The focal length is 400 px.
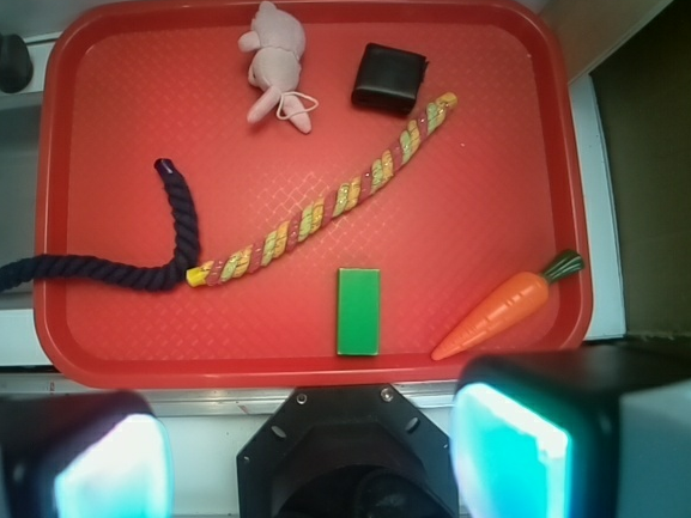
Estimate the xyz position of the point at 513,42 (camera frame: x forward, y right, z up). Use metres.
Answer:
(0.334, 0.141, 0.182)

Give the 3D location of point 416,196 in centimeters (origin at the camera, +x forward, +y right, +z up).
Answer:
(30.9, 5.4, 4.8)

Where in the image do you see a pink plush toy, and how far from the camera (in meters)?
(276, 60), 0.294 meters

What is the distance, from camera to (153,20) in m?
0.304

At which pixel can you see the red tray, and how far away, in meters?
(70, 126), 0.289 meters

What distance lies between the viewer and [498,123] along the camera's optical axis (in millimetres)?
323

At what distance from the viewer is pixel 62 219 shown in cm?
27.8

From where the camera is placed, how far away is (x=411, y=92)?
0.296m

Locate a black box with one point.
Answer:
(389, 79)

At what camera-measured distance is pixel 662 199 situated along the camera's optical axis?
0.920 feet

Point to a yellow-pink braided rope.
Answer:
(321, 215)

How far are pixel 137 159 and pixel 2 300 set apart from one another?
0.152 m

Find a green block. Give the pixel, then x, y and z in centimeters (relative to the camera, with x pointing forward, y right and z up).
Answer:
[359,311], at (28.0, 1.0, -3.7)

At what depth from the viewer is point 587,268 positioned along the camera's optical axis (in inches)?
11.75

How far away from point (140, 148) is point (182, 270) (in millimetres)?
104

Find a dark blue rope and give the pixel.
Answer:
(129, 273)

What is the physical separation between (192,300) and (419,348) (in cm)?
17.2

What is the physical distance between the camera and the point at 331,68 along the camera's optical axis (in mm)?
316

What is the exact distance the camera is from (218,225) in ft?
0.959

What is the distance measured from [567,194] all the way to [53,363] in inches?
15.80
